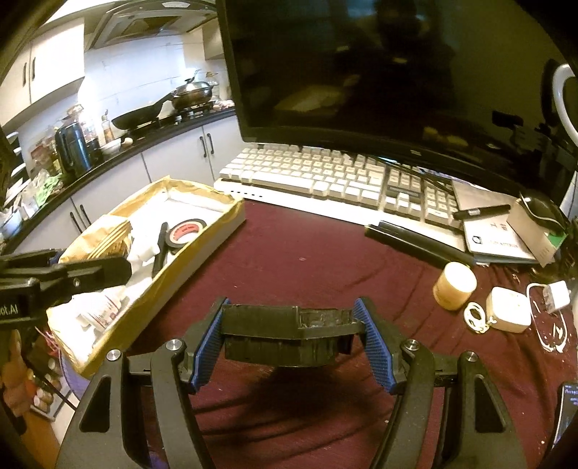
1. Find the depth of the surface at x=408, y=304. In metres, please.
approx. 0.184 m
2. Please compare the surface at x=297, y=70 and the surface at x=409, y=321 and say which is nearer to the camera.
the surface at x=409, y=321
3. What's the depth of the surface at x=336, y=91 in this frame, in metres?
approx. 0.298 m
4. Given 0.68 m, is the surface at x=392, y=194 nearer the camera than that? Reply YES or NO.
YES
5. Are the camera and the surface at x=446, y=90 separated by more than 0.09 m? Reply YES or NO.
YES
